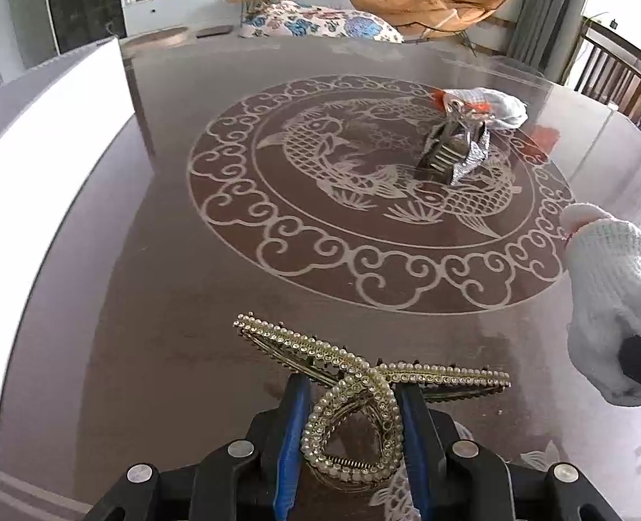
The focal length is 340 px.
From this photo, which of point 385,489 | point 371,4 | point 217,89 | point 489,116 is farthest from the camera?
point 371,4

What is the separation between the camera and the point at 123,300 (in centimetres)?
18.4

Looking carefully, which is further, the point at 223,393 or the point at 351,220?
the point at 351,220

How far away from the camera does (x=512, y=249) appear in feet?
0.718

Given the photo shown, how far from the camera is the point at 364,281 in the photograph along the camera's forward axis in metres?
0.197

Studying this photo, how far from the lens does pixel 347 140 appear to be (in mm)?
285

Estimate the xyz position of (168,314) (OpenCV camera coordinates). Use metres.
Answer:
(-0.087, 0.029, 0.179)

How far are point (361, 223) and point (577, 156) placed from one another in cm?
32.7

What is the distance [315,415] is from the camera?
0.104 meters

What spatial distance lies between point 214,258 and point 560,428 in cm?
23.1

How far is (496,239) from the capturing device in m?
0.223

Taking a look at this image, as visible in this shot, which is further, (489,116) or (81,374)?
(489,116)

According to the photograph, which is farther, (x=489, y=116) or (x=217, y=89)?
(x=217, y=89)

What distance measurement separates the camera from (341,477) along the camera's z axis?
92 millimetres

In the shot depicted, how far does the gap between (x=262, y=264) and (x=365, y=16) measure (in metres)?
0.838

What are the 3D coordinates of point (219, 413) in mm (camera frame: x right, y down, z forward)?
(-50, 72, 148)

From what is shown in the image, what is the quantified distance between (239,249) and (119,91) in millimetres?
259

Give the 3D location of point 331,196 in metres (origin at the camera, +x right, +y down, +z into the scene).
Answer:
(0.008, -0.046, 0.239)

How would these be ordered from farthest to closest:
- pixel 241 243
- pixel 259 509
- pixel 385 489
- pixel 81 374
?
pixel 241 243 → pixel 81 374 → pixel 385 489 → pixel 259 509

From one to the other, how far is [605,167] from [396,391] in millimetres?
442

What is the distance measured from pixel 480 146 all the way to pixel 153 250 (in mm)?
259

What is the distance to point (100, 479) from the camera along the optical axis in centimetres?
12.1

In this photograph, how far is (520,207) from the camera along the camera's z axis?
0.816 feet
